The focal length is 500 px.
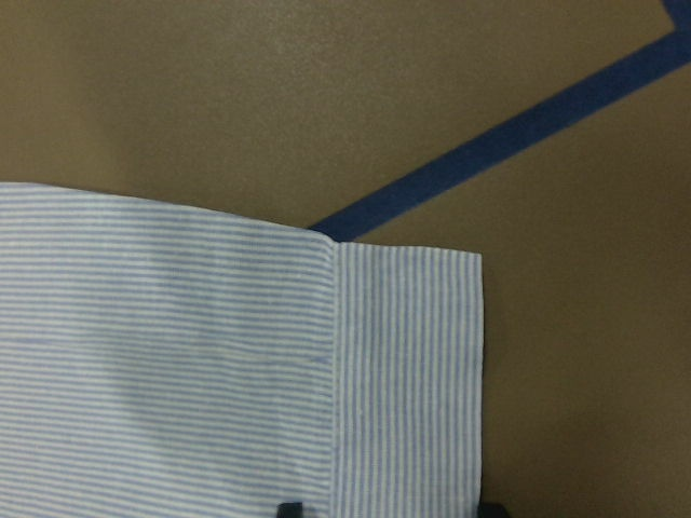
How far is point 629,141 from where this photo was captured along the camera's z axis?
0.143 meters

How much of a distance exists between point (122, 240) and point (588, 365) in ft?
0.491

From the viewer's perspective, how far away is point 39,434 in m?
0.171

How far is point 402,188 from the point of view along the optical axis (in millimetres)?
153

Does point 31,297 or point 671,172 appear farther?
point 31,297

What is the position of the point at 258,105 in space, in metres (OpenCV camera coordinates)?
(-0.028, -0.048, 0.159)

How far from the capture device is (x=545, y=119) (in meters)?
0.146

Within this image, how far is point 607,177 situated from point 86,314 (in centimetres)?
16.8

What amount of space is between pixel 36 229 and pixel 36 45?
0.206 feet

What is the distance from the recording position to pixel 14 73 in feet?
0.561

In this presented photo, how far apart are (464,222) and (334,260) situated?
1.62 inches

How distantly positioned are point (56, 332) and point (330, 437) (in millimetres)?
99

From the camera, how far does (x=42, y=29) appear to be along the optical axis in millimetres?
169

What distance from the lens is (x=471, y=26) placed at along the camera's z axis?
14.9 centimetres

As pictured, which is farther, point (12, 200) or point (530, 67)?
point (12, 200)

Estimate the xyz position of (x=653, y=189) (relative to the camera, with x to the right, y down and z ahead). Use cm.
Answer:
(8.8, -1.9, 14.3)

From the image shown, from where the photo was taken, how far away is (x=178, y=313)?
0.160 metres

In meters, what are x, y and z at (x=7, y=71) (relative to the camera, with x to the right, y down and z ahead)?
(-0.117, -0.064, 0.172)

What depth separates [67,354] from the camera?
16.8cm

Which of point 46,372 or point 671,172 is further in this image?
point 46,372

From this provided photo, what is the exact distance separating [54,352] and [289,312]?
84 mm
